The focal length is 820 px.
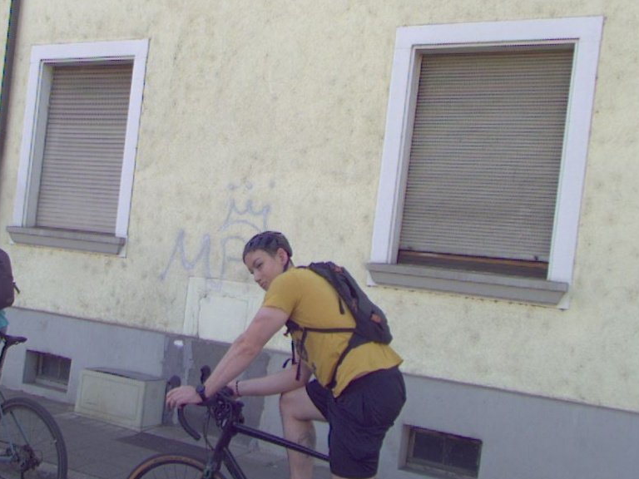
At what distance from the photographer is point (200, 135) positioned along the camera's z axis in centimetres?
774

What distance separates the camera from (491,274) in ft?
22.5

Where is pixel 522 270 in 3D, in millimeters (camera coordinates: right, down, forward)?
(1538, 243, 6766)

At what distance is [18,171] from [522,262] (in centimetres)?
518

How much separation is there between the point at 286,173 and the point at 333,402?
3814 mm

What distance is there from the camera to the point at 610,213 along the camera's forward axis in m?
6.45

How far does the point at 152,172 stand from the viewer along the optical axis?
7.91 m

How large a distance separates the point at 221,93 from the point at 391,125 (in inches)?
66.2

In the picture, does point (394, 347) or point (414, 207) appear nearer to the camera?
point (394, 347)

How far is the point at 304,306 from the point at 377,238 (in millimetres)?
3380

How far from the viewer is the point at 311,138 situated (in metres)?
7.30

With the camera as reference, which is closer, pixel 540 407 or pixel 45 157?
pixel 540 407

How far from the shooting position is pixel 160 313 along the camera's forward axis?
774cm

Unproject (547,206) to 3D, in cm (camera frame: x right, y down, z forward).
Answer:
(171, -23, 675)

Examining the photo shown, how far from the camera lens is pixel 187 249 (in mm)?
7683

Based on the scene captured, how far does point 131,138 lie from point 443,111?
9.76 ft

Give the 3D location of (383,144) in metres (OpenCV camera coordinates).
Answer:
(0.51, -0.76, 7.07)

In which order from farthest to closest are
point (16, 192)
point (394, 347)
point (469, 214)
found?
point (16, 192)
point (469, 214)
point (394, 347)

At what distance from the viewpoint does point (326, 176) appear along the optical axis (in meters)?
7.26

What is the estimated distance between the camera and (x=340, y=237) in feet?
23.5

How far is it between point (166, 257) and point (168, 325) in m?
0.63

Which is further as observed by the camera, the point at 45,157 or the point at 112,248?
the point at 45,157

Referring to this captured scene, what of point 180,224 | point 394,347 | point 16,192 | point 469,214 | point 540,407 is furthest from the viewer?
point 16,192
